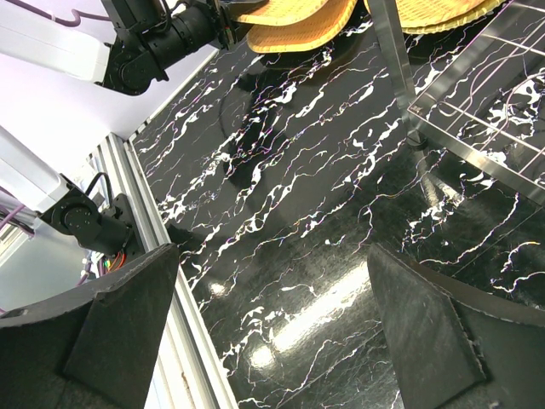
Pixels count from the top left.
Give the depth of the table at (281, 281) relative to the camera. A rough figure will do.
about 0.41m
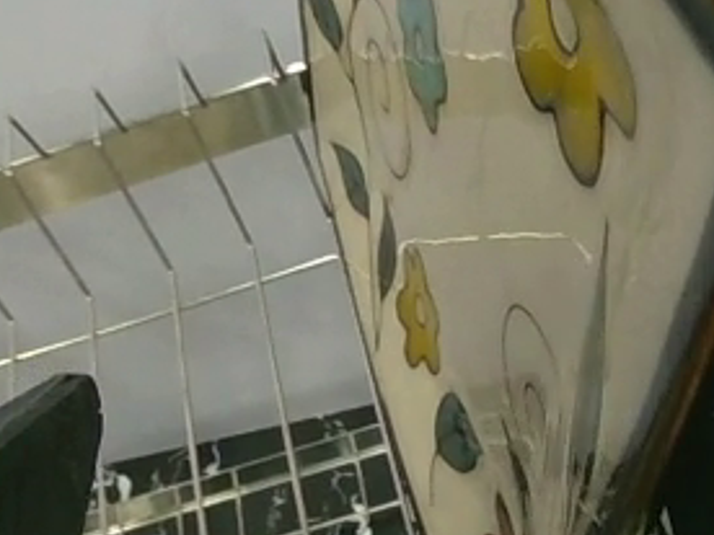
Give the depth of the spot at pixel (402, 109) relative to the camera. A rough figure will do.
about 0.23m
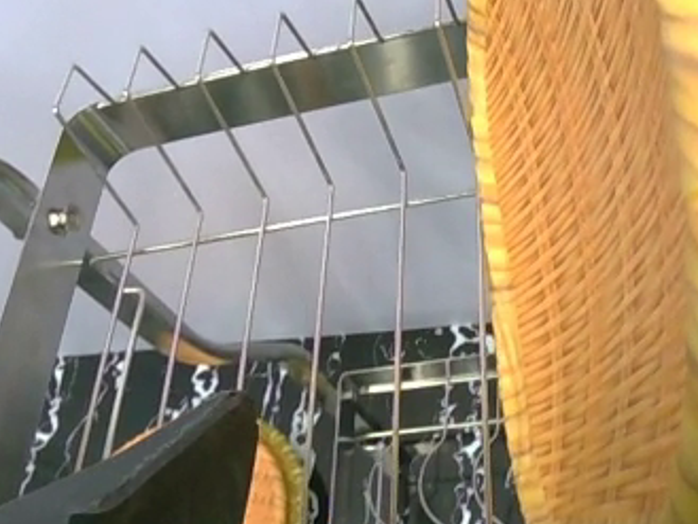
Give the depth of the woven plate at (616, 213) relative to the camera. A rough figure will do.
about 0.18m
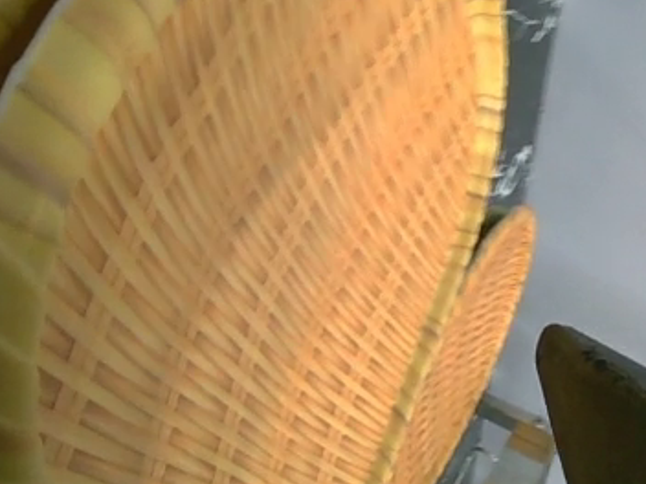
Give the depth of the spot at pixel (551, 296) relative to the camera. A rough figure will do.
about 0.53m
